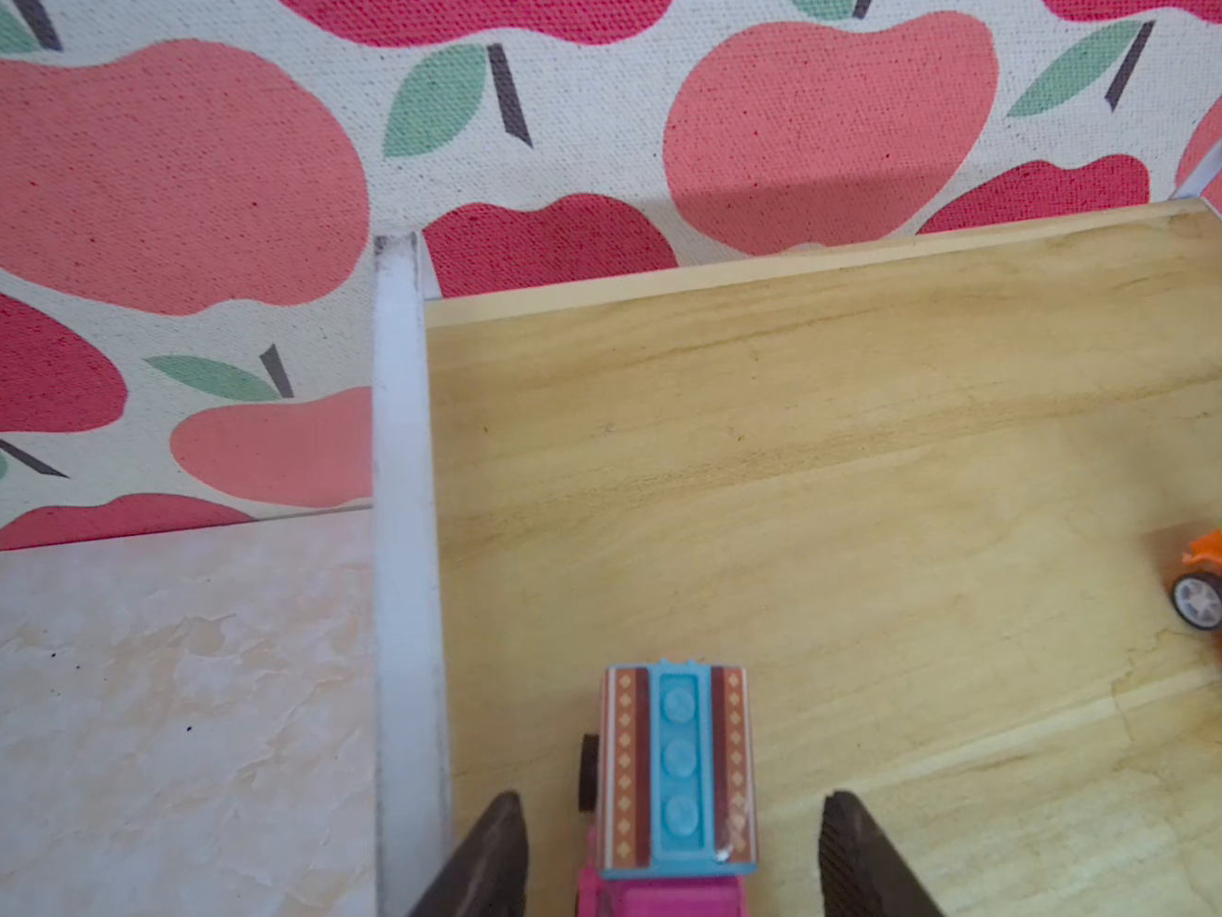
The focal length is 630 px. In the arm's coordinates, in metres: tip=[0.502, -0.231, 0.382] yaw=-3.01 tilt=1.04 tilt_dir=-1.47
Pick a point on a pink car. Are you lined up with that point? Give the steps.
Pink car: pixel (672, 836)
Spot straight below the gripper: (671, 822)
Gap right in the image ≈ 0.001 m
Gap up in the image ≈ -0.001 m
Image right, in the arm's axes = (cos(yaw), sin(yaw)) = (cos(-3.01), sin(-3.01)) = (-0.991, -0.131)
Image up, in the arm's axes = (-sin(yaw), cos(yaw)) = (0.131, -0.991)
Move = gap right × image right + gap up × image up = 0.001 × (-0.991, -0.131) + (-0.001) × (0.131, -0.991) = (-0.001, 0.001) m
Target = tip + move = (0.502, -0.231) + (-0.001, 0.001) = (0.501, -0.230) m
Length of the move = √((-0.001)² + 0.001²) = 0.001 m
Lined up (within 0.02 m)? 0.001 < 0.02, so yes
